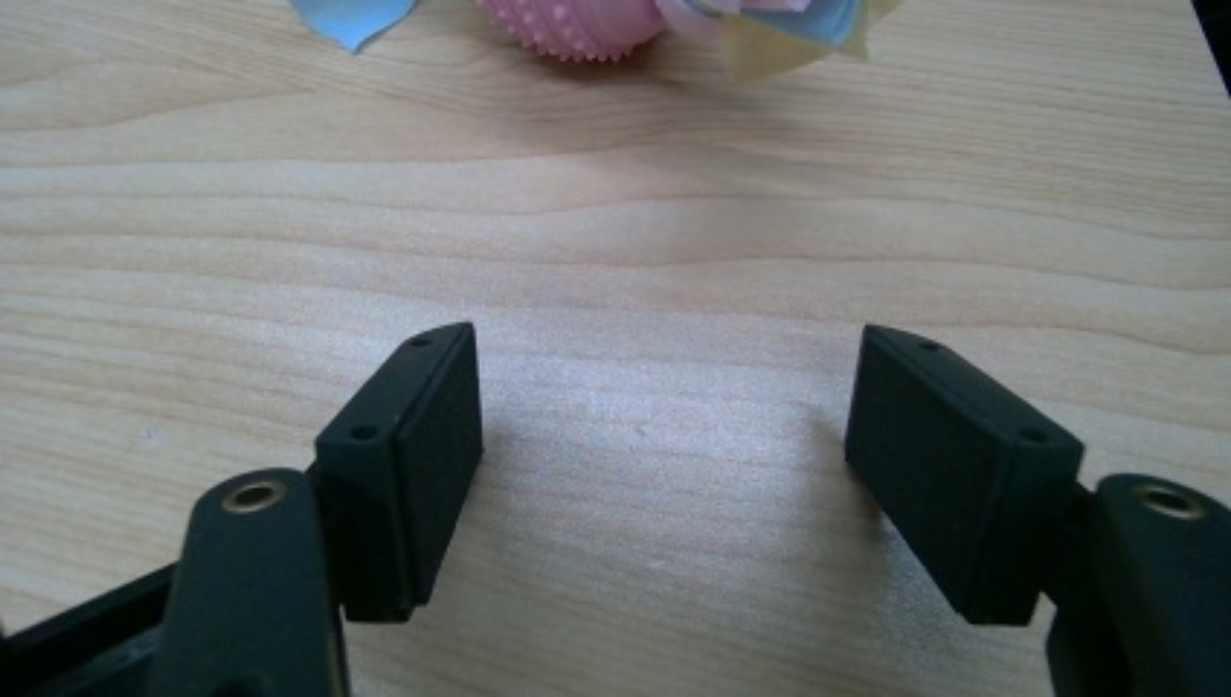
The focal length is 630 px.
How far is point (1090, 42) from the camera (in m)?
0.159
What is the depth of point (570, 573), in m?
0.096
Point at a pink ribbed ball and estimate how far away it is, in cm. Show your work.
Location: (579, 30)
Endpoints: (509, 30), (660, 30)
Apparent size = 660 - 509 = 151 px
True size: about 3.4 cm
Depth = focal length * true size / apparent size = 630 * 3.4 / 151 = 14.2 cm
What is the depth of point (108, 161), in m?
0.137
